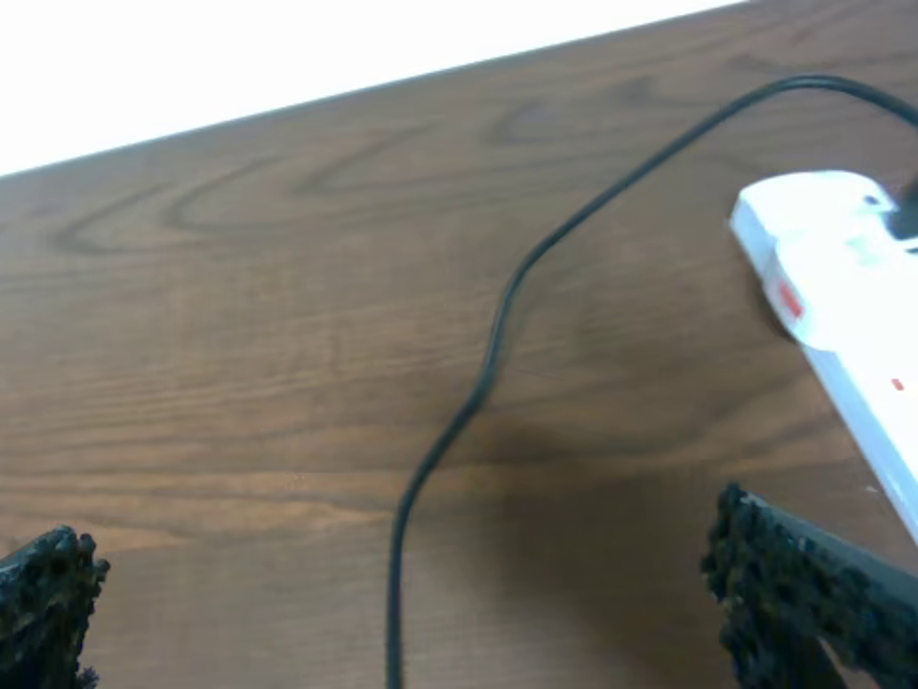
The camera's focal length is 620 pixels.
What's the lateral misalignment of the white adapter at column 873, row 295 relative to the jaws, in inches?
Roughly 7.5 in right for the white adapter at column 873, row 295.
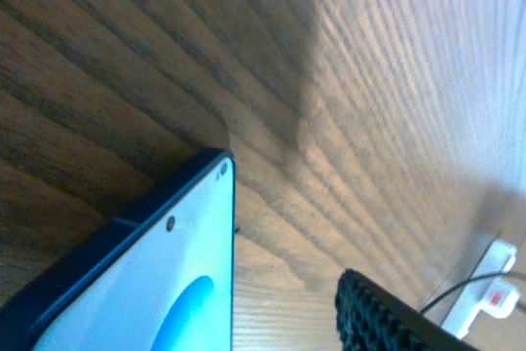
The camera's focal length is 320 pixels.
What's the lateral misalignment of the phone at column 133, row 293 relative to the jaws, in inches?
Roughly 0.8 in left for the phone at column 133, row 293.
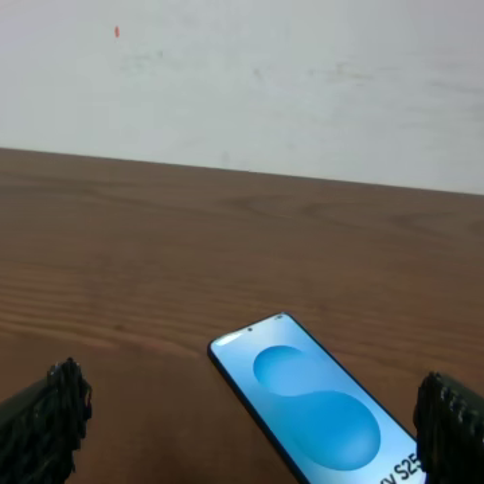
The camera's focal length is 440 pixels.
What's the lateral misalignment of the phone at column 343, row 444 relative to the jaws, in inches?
Roughly 2.2 in right for the phone at column 343, row 444.
